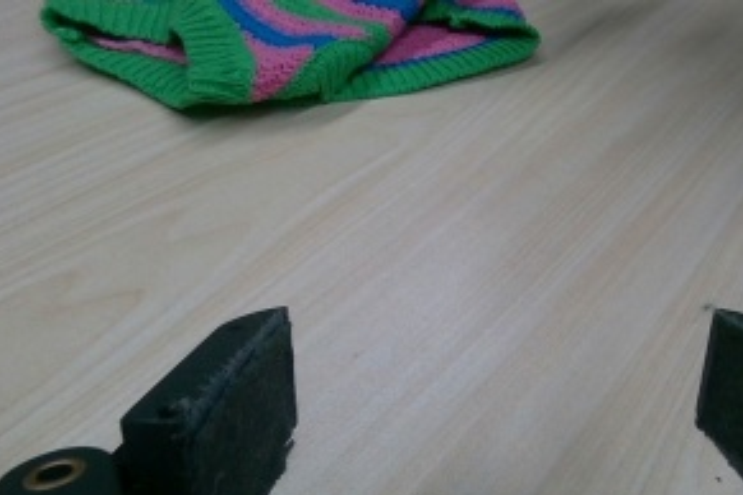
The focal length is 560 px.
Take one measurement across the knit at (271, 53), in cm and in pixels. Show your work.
True span ≈ 20.8 cm
Endpoints: (72, 53), (532, 53)
Span in the image = 532 − 72 = 460 px
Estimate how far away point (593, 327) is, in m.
0.182
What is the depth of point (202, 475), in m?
0.067
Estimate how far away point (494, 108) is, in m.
0.252
